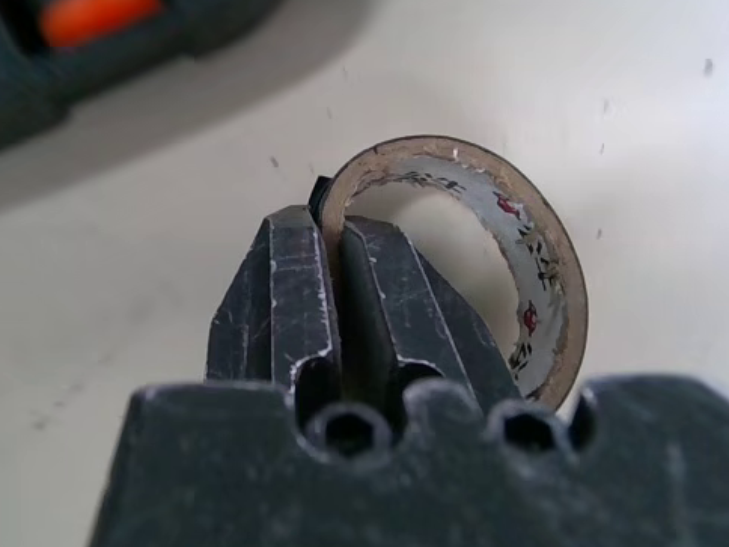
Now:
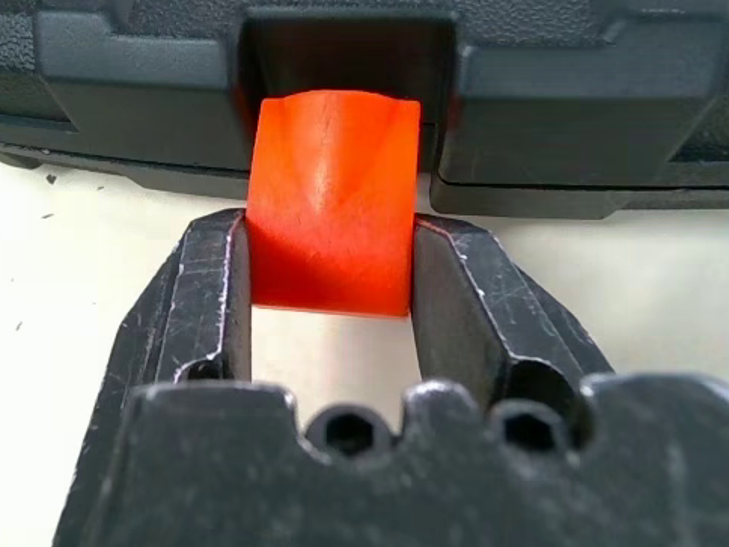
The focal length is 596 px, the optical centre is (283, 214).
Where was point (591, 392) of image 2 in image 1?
on the gripper
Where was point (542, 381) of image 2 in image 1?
on the gripper
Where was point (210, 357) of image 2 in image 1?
on the gripper
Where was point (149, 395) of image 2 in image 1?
on the gripper
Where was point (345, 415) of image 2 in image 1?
on the gripper
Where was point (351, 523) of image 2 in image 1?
on the gripper
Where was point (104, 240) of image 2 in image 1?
out of view
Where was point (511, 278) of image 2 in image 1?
on the gripper
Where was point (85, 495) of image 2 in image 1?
on the gripper
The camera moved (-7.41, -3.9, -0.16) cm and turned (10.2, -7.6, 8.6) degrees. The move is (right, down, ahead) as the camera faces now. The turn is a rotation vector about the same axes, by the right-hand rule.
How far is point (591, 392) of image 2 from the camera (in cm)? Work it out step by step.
Match in image 1: it moves with the camera, so can't triangulate
Depth by eye: about 5.7 cm
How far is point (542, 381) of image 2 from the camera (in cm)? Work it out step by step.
Match in image 1: it moves with the camera, so can't triangulate
Depth by eye: about 6.4 cm
